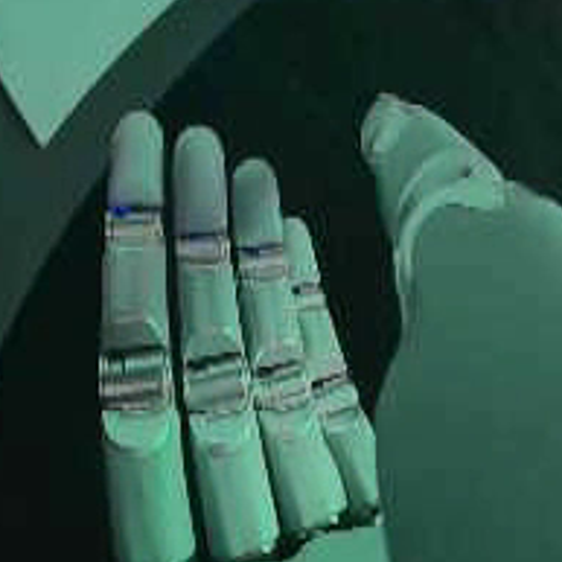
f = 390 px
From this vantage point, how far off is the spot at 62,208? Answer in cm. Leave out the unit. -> 28.0
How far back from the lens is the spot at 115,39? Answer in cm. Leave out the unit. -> 22.5
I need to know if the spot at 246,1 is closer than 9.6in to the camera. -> No.
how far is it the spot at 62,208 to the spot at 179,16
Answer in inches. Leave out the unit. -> 5.6
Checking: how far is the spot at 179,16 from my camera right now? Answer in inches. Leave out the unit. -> 11.3
